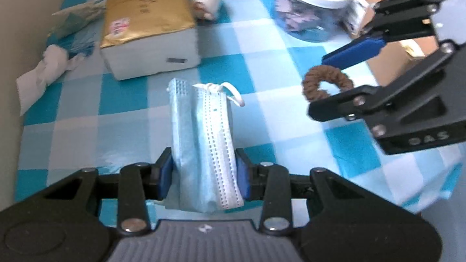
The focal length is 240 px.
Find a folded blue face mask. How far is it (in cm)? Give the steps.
Location: (203, 134)
Endpoints: (173, 146), (233, 144)
Size in the image = sqrt((233 - 173)^2 + (146 - 144)^2) = 60 px
Actual size: about 3.4 cm
Depth = focal length * actual size / size in the image = 240 * 3.4 / 60 = 13.6 cm
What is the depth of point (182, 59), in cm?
25.4
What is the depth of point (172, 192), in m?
0.128
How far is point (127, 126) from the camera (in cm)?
23.2
